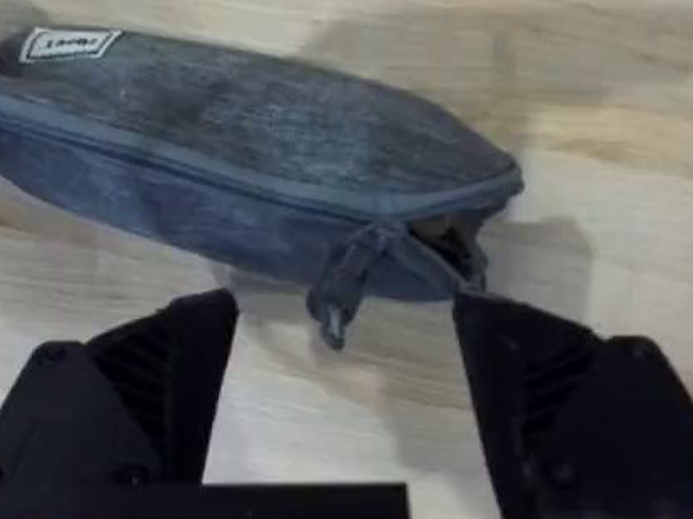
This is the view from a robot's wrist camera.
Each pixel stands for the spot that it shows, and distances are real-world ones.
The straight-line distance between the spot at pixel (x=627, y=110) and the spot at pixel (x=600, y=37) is 3.5 cm.
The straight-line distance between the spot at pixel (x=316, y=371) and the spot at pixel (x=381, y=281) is 9.2 cm.
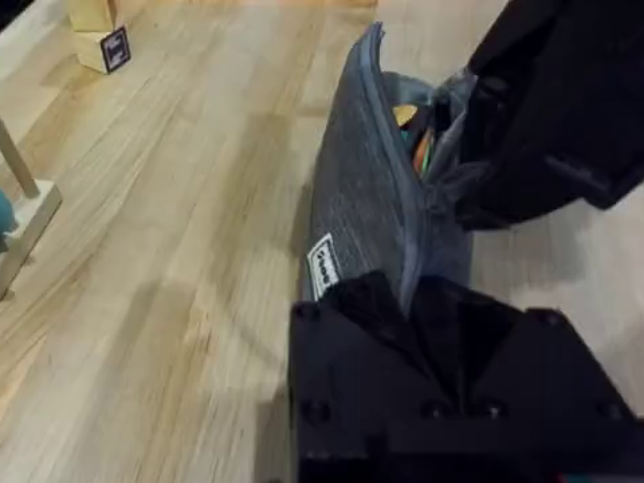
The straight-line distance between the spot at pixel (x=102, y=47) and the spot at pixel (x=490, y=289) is 32.9 cm.
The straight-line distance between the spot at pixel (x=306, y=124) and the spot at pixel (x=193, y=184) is 10.3 cm.
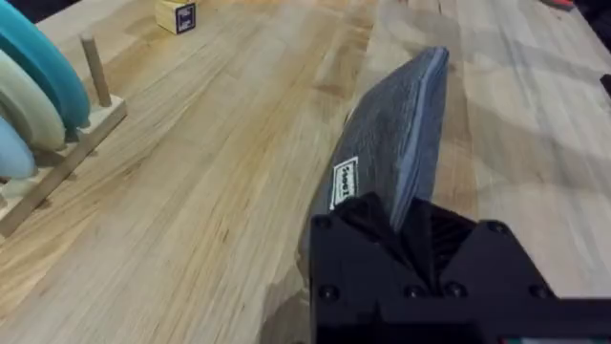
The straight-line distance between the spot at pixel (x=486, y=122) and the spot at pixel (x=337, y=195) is 28.2 cm.
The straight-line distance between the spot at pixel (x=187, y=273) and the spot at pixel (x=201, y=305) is 2.2 cm.
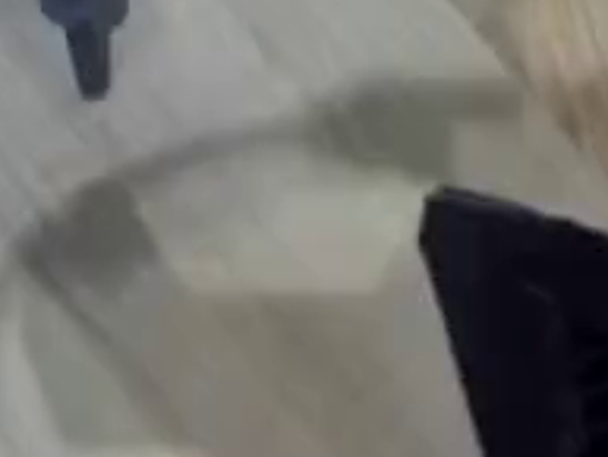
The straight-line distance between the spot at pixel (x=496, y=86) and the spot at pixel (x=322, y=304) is 7.5 cm.
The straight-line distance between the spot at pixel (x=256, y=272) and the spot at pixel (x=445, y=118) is 6.6 cm.
